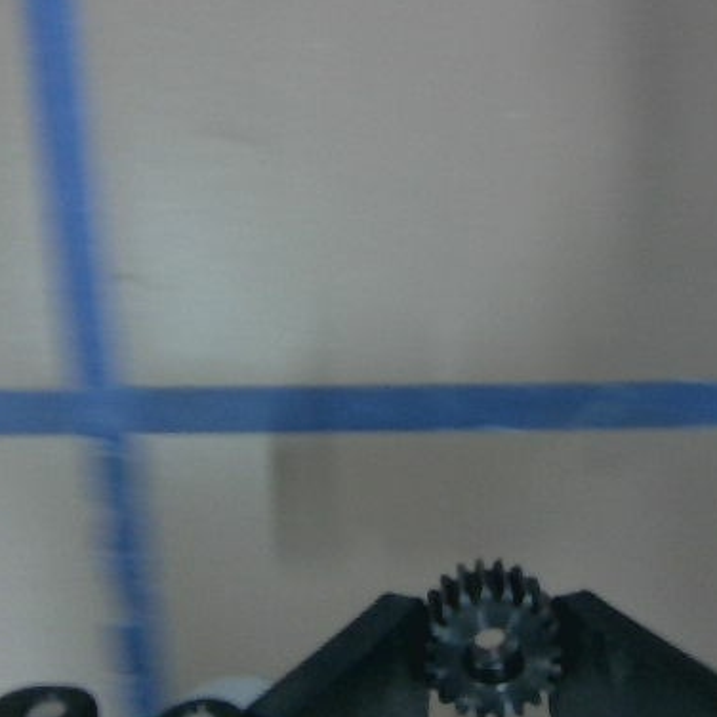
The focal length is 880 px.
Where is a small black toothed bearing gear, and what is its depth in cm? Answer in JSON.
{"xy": [494, 655], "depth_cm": 13.1}
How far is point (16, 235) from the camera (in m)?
0.183
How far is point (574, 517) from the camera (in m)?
0.194
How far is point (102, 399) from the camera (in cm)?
18.8
